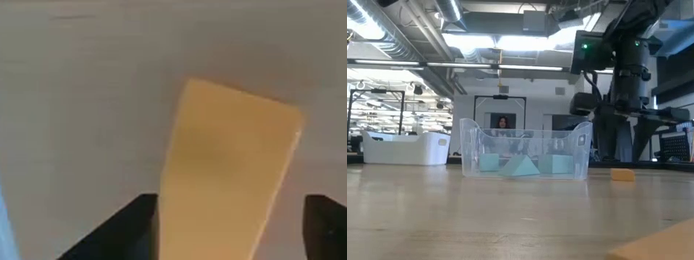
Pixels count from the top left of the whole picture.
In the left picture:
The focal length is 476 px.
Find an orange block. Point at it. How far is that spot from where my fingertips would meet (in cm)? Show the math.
Where the fingertips would meet: pixel (239, 208), depth ≈ 10.9 cm
Orange block: pixel (230, 190), depth ≈ 11.9 cm
Ahead = object depth − fingertip depth = 11.9 − 10.9 = 1.0 cm
Right of the fingertips ≈ -0.1 cm
Down from the fingertips ≈ -0.3 cm
Total distance = √(ahead² + right² + down²) = √(1.0² + (-0.1)² + (-0.3)²) = 1.0 cm
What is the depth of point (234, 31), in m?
0.120
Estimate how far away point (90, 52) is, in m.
0.129
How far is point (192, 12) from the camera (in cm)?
12.0
